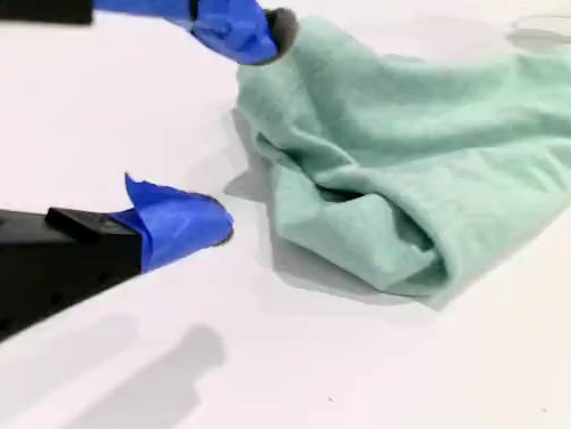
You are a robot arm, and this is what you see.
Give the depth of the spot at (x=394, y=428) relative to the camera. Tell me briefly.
The estimated depth of the spot at (x=394, y=428) from the camera is 5 in.
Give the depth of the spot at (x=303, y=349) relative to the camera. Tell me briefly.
The estimated depth of the spot at (x=303, y=349) from the camera is 6 in.
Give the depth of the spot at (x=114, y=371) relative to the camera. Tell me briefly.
The estimated depth of the spot at (x=114, y=371) from the camera is 6 in.
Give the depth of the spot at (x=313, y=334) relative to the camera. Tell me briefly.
The estimated depth of the spot at (x=313, y=334) from the camera is 6 in.
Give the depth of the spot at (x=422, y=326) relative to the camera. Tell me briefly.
The estimated depth of the spot at (x=422, y=326) from the camera is 6 in.
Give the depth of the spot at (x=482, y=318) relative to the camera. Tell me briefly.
The estimated depth of the spot at (x=482, y=318) from the camera is 6 in.
